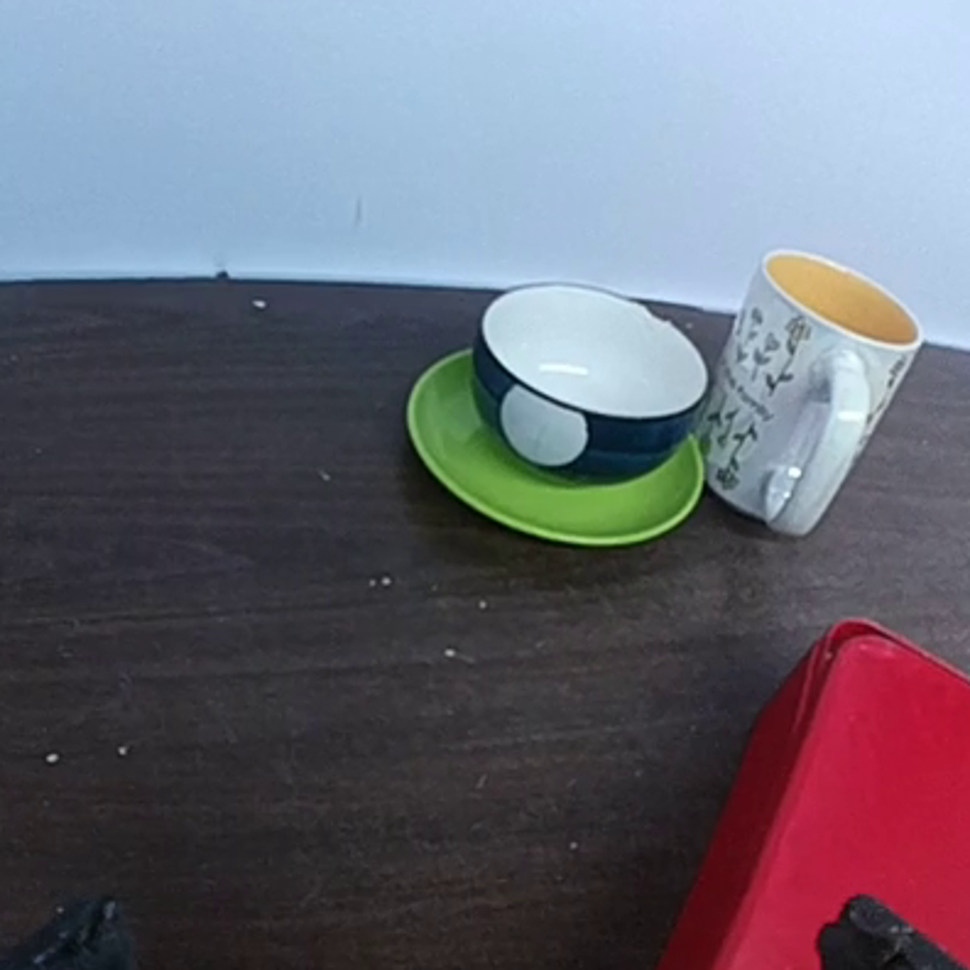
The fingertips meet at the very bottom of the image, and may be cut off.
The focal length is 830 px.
Input: Which is nearer the gripper, the red box at pixel (902, 785) or the green saucer at pixel (461, 451)? Reply in plain English.
Output: The red box is the closer one.
Input: if the hand moves 20 cm straight ahead, does it still fall short of the blue-white bowl at pixel (630, 380)
Output: yes
Input: How should I move, left or right, to get my gripper in line with the blue-white bowl at pixel (630, 380)? Reply in plain English.
Output: Right.
